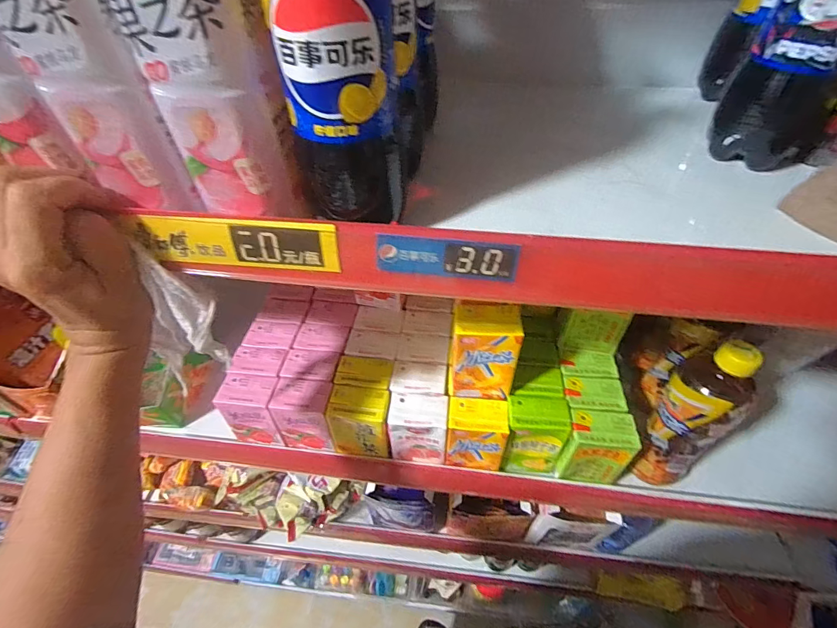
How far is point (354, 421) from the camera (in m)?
0.456
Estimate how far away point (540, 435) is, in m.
0.445
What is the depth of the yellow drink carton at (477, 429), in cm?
46.7
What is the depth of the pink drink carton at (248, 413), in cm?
49.5
